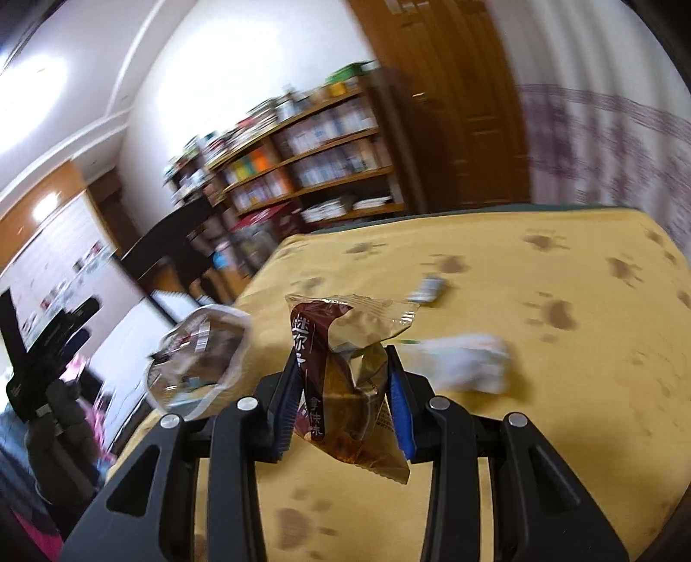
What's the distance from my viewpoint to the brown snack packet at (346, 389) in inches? 3.2in.
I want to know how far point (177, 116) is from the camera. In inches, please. 81.3in.
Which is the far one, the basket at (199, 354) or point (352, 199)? Point (352, 199).
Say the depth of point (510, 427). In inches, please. 2.3in.
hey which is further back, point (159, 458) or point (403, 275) Point (403, 275).
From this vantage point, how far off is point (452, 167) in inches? 57.7in.
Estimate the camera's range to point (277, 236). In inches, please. 71.5in.
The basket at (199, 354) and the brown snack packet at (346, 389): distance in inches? 10.1in.
